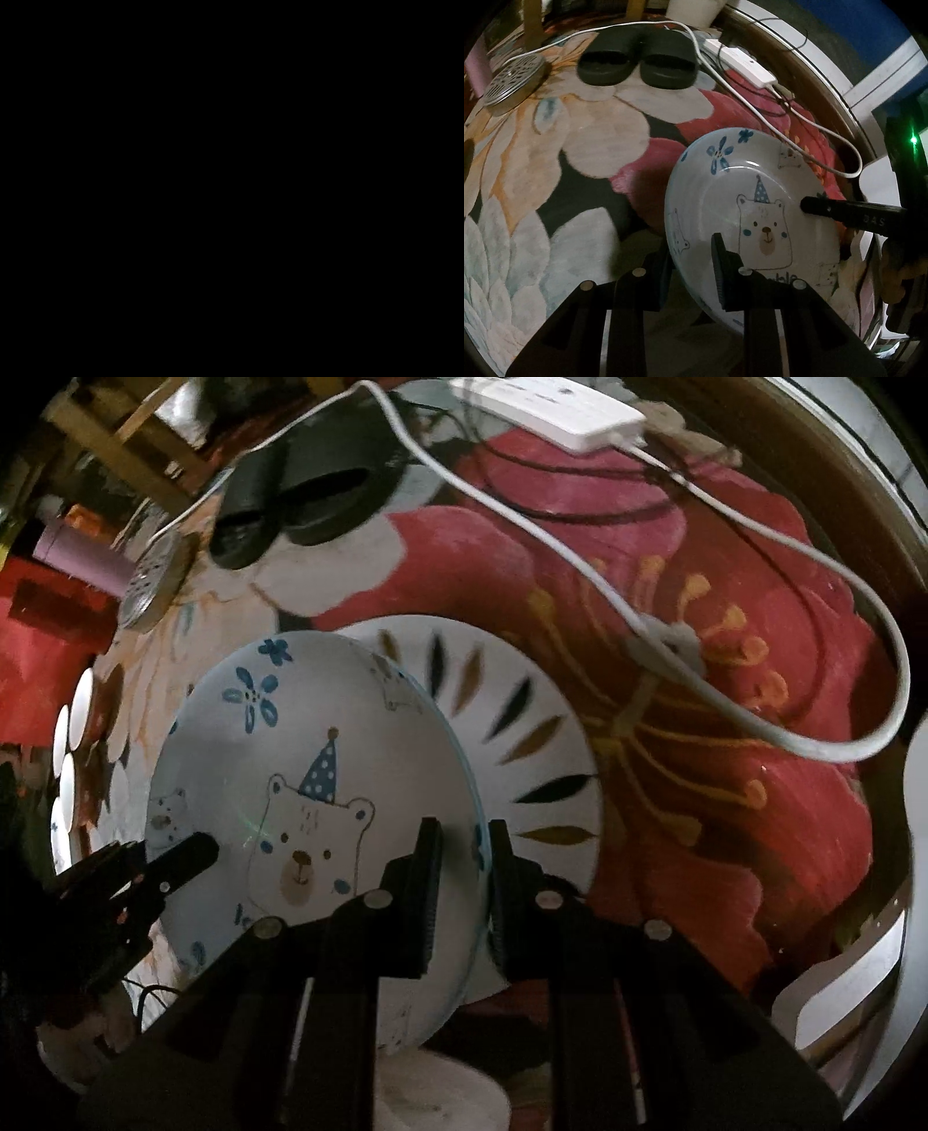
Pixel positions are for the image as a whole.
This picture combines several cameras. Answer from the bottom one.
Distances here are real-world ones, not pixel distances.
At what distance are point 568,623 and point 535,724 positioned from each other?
2.61 inches

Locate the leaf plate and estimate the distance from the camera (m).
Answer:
[522,737], 0.161 m

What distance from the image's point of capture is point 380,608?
0.687ft

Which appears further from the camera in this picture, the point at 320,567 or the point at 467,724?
the point at 320,567

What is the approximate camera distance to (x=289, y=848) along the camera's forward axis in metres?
0.149

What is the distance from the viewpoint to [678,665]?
0.412 ft

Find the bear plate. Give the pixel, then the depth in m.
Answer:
[303,783], 0.151 m

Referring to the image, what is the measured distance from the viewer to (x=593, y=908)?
154 millimetres

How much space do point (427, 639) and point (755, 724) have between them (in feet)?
0.495

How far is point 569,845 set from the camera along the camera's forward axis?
140 mm

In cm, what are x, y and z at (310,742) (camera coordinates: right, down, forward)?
(-6.6, -0.2, 15.0)

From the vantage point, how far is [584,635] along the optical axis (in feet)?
0.579

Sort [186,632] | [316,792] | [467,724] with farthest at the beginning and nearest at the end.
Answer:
1. [186,632]
2. [467,724]
3. [316,792]

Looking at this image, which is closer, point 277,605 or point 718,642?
point 718,642

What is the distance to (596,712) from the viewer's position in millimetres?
169

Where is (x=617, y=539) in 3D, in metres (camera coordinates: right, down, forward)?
(0.099, -0.130, 0.179)

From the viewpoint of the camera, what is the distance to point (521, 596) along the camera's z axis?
18.8cm

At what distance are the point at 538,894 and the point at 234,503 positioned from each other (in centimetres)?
36.6

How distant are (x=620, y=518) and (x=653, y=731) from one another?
14.4cm
